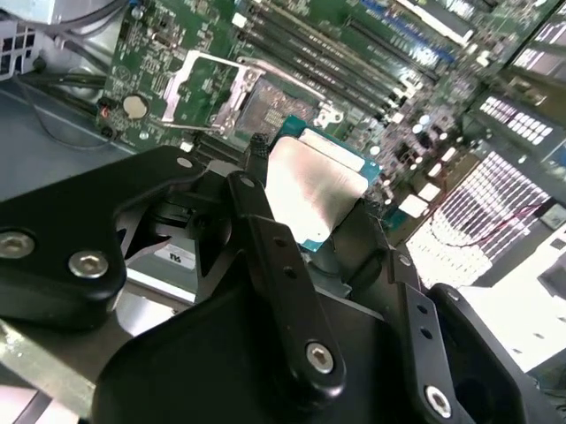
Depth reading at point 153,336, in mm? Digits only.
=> 61
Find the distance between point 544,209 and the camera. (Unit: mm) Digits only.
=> 208
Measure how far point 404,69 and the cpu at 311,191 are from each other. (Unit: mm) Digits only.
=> 200
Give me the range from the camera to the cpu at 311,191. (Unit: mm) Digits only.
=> 146
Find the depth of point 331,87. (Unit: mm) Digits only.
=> 297
